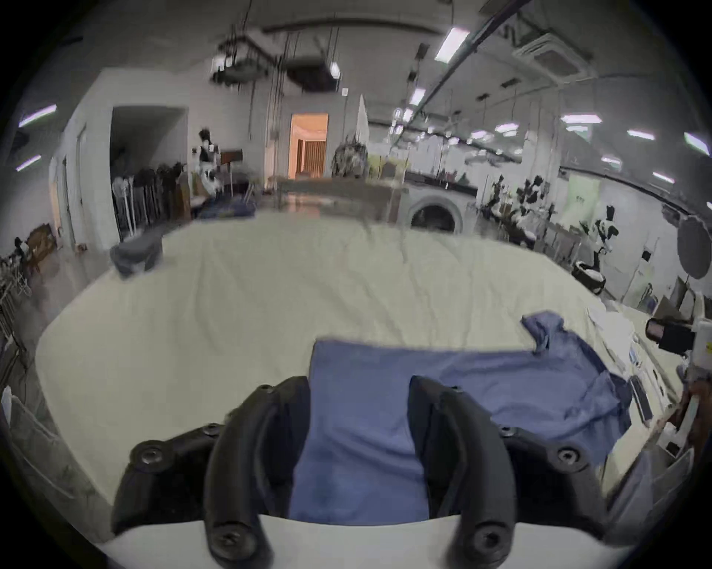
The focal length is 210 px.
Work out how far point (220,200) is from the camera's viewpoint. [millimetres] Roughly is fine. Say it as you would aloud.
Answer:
Two thousand nine hundred twenty-five millimetres
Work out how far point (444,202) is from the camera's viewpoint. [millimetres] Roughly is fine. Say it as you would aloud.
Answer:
One thousand three hundred seventy-two millimetres
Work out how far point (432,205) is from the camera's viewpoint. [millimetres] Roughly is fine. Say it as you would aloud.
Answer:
One thousand four hundred five millimetres
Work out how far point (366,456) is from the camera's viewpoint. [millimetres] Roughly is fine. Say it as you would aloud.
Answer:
One hundred eighty-nine millimetres
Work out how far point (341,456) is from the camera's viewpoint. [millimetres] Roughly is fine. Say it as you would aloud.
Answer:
One hundred eighty-seven millimetres
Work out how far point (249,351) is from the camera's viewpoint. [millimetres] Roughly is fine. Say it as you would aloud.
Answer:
Two hundred eighty-four millimetres
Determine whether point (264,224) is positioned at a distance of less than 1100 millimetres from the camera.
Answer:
Yes
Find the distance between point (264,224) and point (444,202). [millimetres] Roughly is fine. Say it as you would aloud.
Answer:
One thousand two hundred nineteen millimetres
